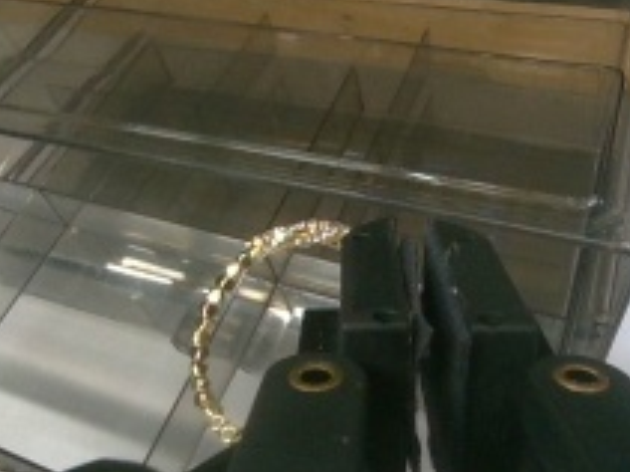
Does the camera see point [264, 461] from a shorter distance than point [350, 276]? Answer in JSON. Answer: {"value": true}
How far is point [315, 416] from me, looking through this camera (inches)? Answer in JSON. Answer: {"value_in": 2.5}
How far is point [350, 345] from me, looking through this camera (inches)? Answer in JSON. Answer: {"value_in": 3.0}
How far off is point [547, 4] from point [82, 318] (inches)? Answer in JSON. Answer: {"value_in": 8.5}
